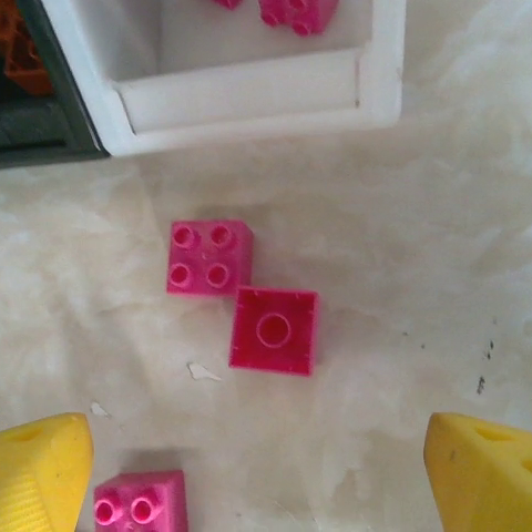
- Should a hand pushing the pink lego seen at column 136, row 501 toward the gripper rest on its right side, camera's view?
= no
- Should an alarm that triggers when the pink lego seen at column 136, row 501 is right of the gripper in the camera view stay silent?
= yes
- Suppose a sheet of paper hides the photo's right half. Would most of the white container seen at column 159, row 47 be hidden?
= no
